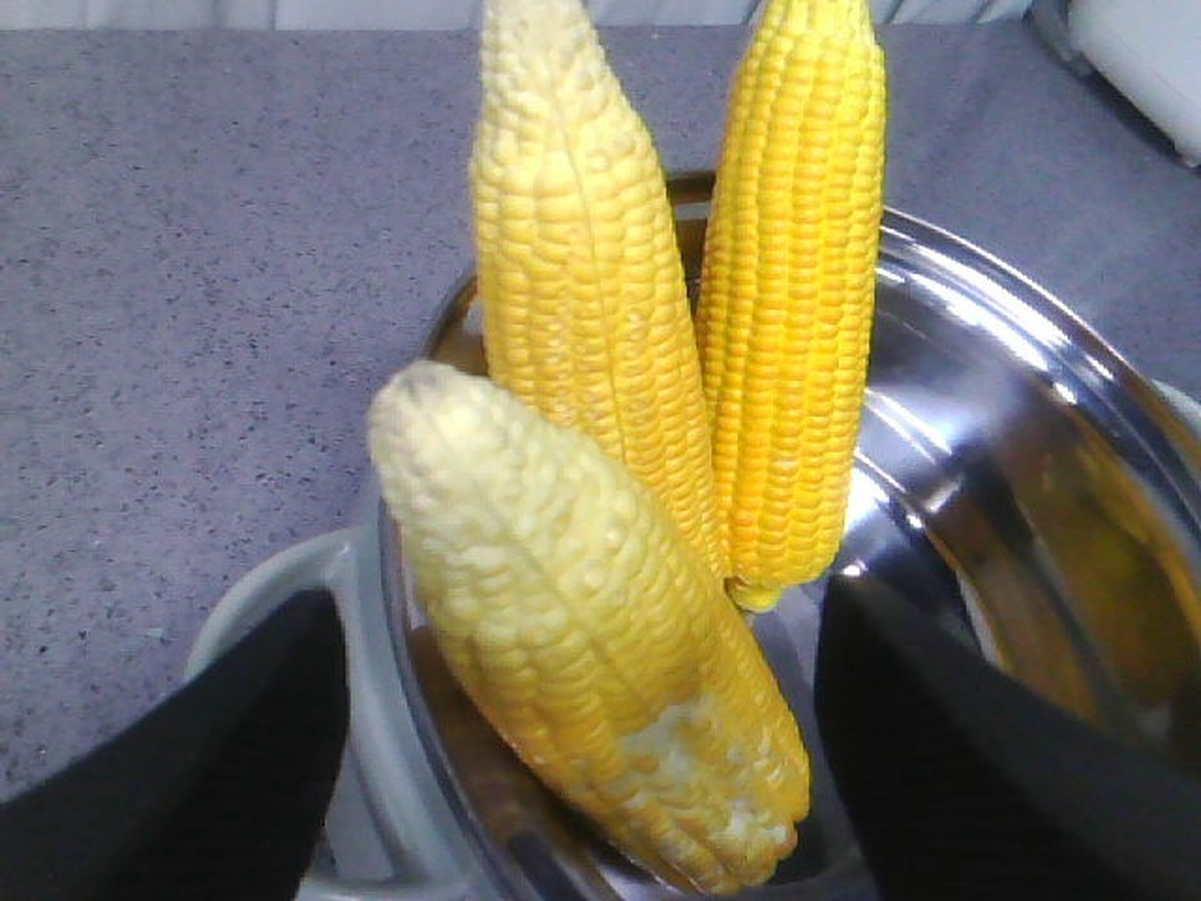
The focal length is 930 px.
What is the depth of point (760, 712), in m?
0.19
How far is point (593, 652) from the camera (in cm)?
14.3
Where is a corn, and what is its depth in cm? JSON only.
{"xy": [582, 620], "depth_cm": 13.9}
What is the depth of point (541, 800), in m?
0.17
